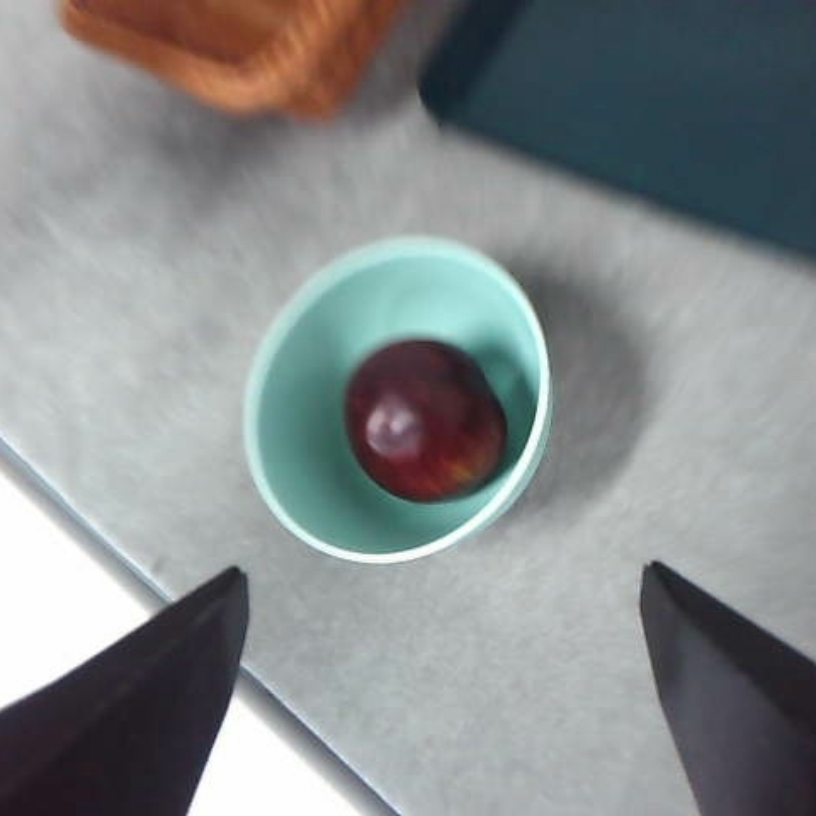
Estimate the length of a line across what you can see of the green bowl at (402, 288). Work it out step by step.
Physical size ≈ 12.7 cm
Edges: (396, 238), (396, 561)
Size in pixels = 561 − 238 = 323 px
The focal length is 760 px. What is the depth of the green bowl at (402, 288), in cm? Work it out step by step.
Depth = focal length × physical size / size in pixels = 760 × 12.7 / 323 = 29.9 cm
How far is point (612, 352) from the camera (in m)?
0.305
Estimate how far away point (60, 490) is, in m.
0.396
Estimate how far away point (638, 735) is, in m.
0.263
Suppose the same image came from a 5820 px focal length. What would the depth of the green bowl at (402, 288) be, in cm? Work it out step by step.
Depth = focal length × physical size / size in pixels = 5820 × 12.7 / 323 = 228.8 cm
